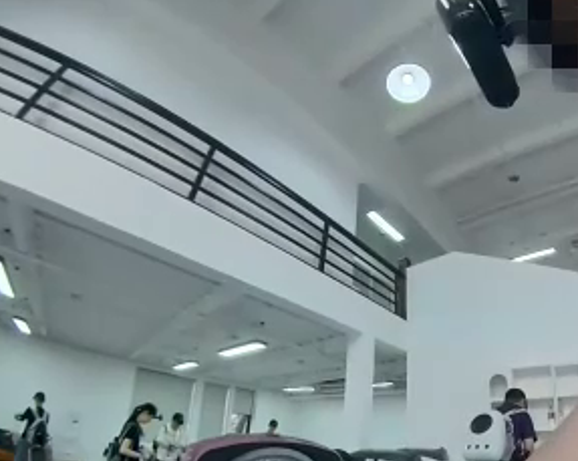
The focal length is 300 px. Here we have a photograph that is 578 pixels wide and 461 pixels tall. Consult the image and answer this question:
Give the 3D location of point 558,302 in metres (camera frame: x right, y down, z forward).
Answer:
(2.804, 0.553, 2.380)

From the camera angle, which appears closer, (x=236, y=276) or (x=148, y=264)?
(x=236, y=276)

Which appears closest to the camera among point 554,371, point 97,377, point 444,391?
point 554,371

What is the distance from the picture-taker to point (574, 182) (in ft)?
13.45

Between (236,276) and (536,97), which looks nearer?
(236,276)

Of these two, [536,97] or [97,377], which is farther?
[97,377]

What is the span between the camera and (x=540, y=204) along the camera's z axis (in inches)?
185.30

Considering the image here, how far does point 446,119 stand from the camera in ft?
15.13

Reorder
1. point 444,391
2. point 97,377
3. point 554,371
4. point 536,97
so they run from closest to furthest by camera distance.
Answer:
point 554,371
point 444,391
point 536,97
point 97,377

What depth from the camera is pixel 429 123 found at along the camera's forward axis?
475.4 cm

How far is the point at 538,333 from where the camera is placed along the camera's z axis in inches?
92.83

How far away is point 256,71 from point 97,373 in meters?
5.80

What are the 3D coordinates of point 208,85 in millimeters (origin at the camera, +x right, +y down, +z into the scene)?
(-903, -1623, 3534)

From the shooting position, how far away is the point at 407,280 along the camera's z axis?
13.249 ft

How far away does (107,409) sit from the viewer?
16.444ft

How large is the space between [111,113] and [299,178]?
209.0 cm

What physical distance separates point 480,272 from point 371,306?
57.01 inches

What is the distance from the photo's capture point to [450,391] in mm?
2693

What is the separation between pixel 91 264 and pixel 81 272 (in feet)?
0.97

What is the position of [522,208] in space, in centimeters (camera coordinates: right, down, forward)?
(427.1, -72.0, 488.4)

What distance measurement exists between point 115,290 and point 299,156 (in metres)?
2.74

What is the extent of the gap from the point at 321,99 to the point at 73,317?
15.656 feet

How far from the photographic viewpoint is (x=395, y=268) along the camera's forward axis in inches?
167.93
